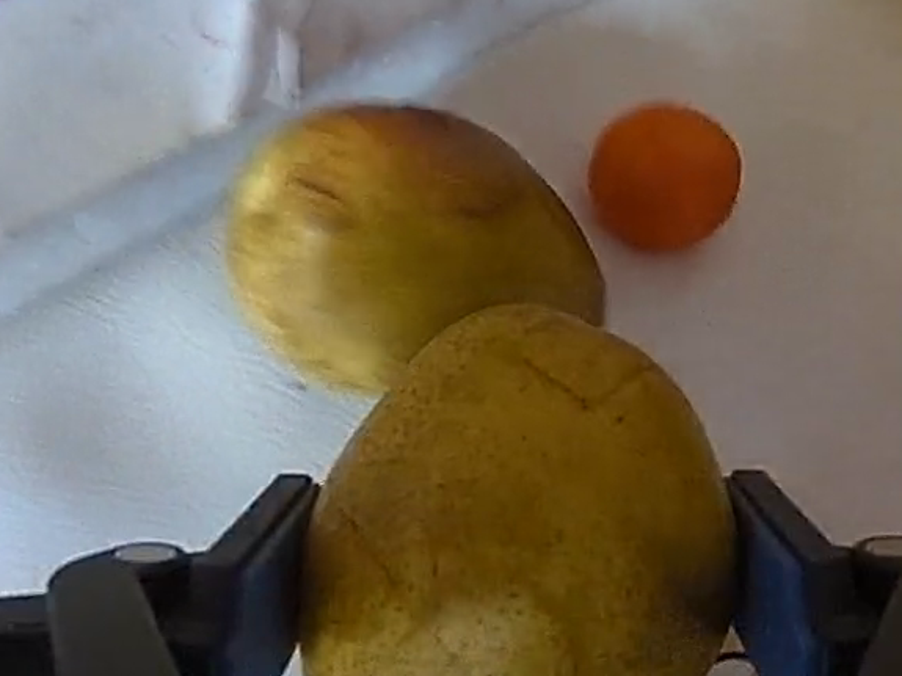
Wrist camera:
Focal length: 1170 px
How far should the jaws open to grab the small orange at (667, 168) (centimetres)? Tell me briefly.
The real-world width of the small orange at (667, 168) is close to 3.3 centimetres.

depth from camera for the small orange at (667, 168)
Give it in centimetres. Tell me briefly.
Relative to the camera, the small orange at (667, 168) sits at a depth of 24.2 centimetres.

